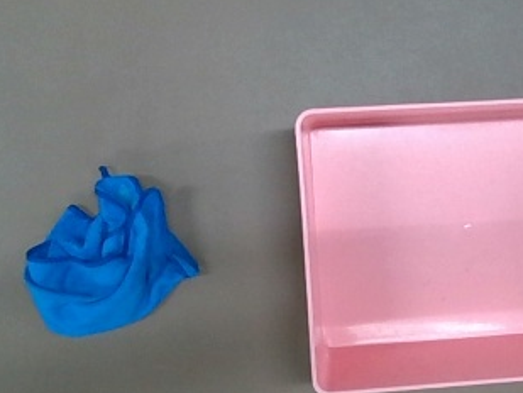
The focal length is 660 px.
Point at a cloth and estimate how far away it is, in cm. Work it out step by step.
Location: (102, 270)
Endpoints: (39, 310), (164, 208)
Apparent span = √((164 - 39)² + (310 - 208)²) = 161 px
True span ≈ 15.0 cm
Distance from the camera = focal length · true span / apparent span = 660 · 15.0 / 161 = 61.5 cm
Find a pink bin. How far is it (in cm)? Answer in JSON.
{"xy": [495, 241], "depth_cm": 64.4}
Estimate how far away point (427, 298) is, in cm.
64.9
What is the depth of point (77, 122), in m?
0.616
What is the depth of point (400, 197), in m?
0.635
